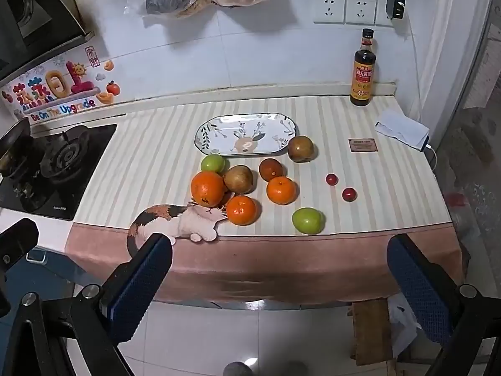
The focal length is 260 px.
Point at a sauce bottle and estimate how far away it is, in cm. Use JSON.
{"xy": [363, 66], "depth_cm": 65.8}
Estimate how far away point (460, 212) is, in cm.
62.3
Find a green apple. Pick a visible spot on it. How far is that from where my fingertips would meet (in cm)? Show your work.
Where the fingertips would meet: at (281, 233), depth ≈ 12.9 cm
Green apple: at (307, 219), depth ≈ 49.1 cm
Ahead = object depth - fingertip depth = 49.1 - 12.9 = 36.2 cm
Right of the fingertips ≈ 5.3 cm
Down from the fingertips ≈ 7.6 cm
Total distance = √(ahead² + right² + down²) = √(36.2² + 5.3² + 7.6²) = 37.4 cm
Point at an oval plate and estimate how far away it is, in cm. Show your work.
Location: (256, 132)
Edge pixels: (195, 137), (296, 132)
Span in the image = √((296 - 195)² + (137 - 132)²) = 101 px
Physical span ≈ 27.3 cm
Depth = focal length · physical span / span in the image = 260 · 27.3 / 101 = 70.3 cm
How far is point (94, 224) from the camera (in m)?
0.532
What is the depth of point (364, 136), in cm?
67.7
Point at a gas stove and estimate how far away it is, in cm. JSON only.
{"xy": [56, 177], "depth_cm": 61.6}
